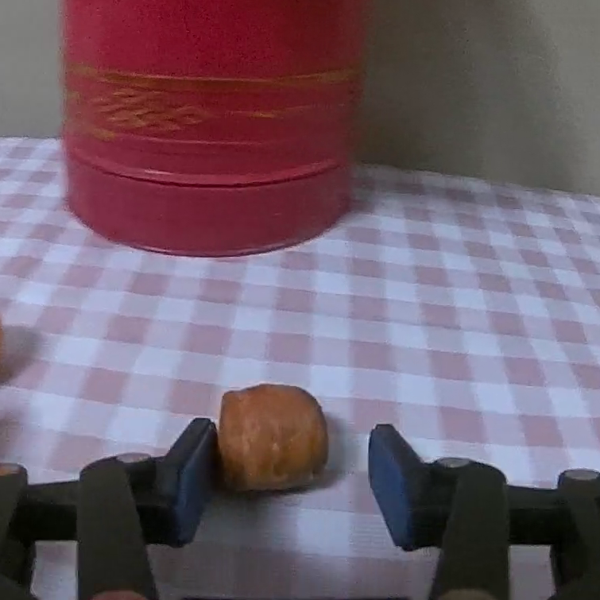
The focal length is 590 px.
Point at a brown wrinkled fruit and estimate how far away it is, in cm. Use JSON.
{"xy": [272, 436], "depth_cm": 13.3}
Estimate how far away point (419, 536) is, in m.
0.094
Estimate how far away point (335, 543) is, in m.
0.147
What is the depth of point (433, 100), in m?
0.356
